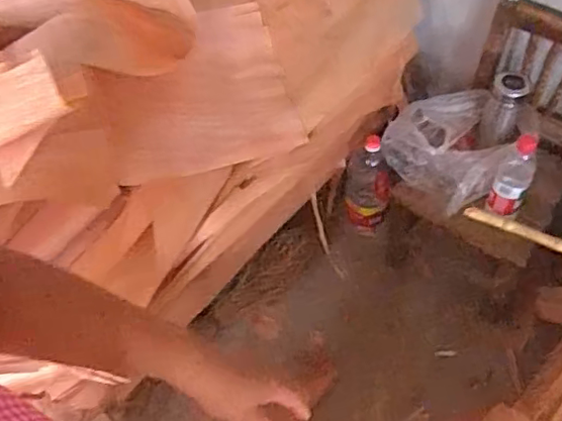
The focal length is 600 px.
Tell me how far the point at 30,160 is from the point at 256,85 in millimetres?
615

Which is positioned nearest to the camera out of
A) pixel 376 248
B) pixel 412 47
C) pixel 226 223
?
pixel 226 223

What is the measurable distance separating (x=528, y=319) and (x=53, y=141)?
108.5cm

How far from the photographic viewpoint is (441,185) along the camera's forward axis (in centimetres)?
127.7

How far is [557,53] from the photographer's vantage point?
1.240 meters

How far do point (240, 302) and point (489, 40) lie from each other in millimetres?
848

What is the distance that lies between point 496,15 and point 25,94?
3.254 ft

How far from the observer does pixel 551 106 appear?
51.87 inches

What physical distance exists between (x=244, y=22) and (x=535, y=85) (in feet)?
2.187

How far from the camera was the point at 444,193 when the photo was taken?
1278 mm

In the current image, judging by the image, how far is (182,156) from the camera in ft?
3.829

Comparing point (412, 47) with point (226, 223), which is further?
point (412, 47)

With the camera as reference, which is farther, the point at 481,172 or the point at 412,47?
the point at 412,47

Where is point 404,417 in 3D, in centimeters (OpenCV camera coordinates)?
(28.4, 47.6, 137.8)

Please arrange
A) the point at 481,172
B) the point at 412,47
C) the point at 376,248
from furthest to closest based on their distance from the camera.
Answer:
the point at 376,248
the point at 412,47
the point at 481,172

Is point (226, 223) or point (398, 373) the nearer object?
point (226, 223)

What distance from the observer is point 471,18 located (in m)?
1.397

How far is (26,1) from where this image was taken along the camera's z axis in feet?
3.708

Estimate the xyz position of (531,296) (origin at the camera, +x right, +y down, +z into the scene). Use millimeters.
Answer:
(576, 198, 1380)

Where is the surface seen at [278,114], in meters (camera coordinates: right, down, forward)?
(-0.005, -0.201, 1.251)

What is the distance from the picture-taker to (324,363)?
1436 mm

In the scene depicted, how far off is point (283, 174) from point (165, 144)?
23.5 cm

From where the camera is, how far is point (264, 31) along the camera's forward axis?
1.379 m
